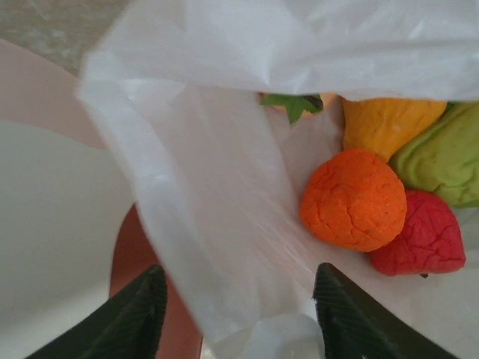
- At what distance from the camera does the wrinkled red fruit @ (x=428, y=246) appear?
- Approximately 17.9 cm.
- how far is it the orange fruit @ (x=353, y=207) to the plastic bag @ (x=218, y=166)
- roughly 8.0 cm
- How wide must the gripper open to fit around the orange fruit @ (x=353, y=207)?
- roughly 5.9 cm
